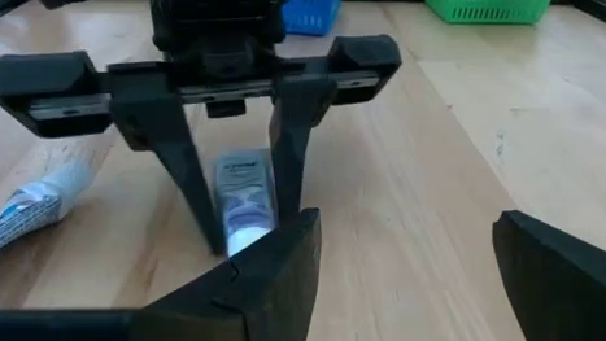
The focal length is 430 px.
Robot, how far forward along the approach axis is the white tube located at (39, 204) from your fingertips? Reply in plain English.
Close to 74 mm.
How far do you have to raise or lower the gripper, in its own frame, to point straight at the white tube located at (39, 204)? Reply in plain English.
It's 32 mm down in the gripper's frame.
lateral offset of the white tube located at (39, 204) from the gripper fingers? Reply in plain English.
It comes to 158 mm left.
